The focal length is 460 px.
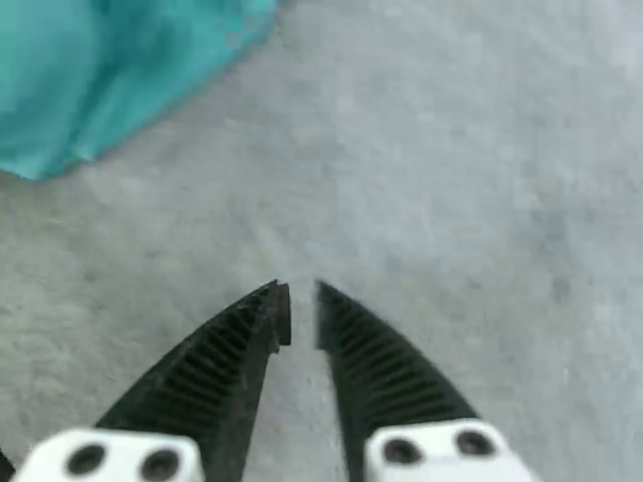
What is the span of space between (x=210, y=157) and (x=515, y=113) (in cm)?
10.7

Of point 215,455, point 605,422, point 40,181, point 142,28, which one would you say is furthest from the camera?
point 605,422

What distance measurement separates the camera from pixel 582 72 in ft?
0.50

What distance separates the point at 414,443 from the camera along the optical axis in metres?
0.07

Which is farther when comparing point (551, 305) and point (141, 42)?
point (551, 305)

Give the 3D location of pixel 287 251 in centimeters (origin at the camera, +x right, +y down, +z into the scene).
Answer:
(-1.1, 0.6, 17.6)

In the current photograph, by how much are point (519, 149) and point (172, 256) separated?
13.3 cm

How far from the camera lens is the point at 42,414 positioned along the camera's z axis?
0.671 feet

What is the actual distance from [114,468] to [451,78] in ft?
0.47

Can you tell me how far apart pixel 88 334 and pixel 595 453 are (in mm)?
239

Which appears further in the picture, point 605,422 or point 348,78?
point 605,422

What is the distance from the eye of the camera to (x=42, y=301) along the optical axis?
18.2cm

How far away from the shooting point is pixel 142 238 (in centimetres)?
17.3

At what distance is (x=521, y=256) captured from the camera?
7.00 inches

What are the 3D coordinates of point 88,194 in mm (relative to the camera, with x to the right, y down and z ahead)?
(-82, -15, 166)

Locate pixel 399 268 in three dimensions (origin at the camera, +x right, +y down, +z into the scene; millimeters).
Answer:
(33, 13, 179)

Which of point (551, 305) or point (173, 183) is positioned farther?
point (551, 305)

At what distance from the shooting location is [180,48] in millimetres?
147

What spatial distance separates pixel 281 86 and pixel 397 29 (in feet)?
0.14

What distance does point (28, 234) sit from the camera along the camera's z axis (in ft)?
0.56

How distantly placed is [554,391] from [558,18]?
6.02 inches

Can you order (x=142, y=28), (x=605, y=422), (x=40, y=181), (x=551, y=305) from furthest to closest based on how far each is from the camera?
(x=605, y=422) → (x=551, y=305) → (x=40, y=181) → (x=142, y=28)

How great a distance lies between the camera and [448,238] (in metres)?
0.17
